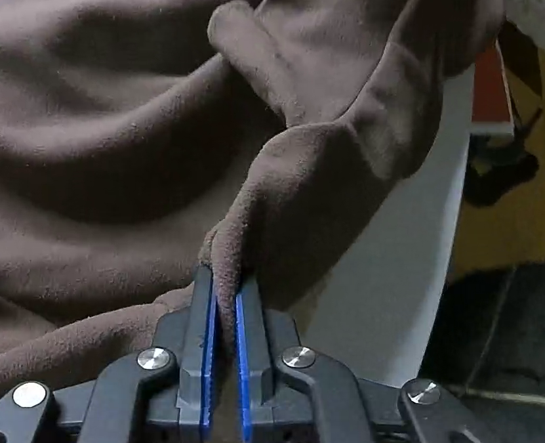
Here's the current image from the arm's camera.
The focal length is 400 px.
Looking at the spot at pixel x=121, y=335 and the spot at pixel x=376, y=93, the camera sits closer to the spot at pixel x=121, y=335.
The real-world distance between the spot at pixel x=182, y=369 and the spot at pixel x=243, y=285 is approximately 3cm.
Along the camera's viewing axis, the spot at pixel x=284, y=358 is 8cm out.
